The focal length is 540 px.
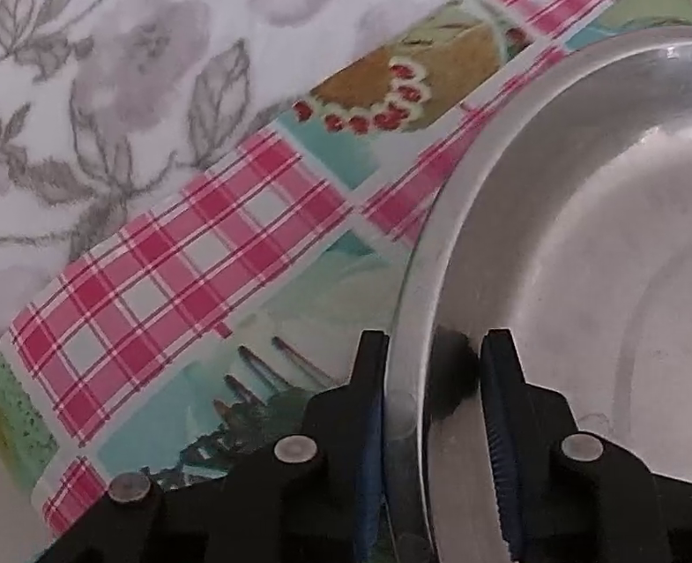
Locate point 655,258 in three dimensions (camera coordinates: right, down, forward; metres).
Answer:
(0.091, -0.005, 0.142)

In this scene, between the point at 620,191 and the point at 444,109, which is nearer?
the point at 620,191

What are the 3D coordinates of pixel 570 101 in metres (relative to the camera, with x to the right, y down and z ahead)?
(0.064, -0.051, 0.140)

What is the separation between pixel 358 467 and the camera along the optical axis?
0.082 meters

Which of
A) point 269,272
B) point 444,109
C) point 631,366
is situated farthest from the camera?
point 444,109

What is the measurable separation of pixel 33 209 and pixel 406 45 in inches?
6.52

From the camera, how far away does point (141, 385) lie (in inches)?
6.22

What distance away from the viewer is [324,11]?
21.5 cm

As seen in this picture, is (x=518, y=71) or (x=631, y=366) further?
(x=518, y=71)

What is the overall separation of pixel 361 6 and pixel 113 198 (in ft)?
0.437

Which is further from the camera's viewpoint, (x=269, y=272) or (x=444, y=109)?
(x=444, y=109)

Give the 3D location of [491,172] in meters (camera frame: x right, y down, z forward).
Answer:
(0.037, -0.027, 0.132)

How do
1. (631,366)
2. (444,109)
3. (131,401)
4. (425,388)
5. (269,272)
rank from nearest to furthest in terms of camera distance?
(425,388), (631,366), (131,401), (269,272), (444,109)

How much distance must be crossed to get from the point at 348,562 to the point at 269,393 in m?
0.092

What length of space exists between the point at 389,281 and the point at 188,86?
111 millimetres

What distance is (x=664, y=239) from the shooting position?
0.144 m

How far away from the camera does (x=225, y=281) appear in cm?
17.4

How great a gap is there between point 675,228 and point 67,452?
20.4 centimetres

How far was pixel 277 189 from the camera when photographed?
18.8 cm

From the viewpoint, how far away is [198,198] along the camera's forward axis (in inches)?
7.27

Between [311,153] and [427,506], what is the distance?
0.134 meters

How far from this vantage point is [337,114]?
0.198 metres

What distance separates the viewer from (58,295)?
165mm
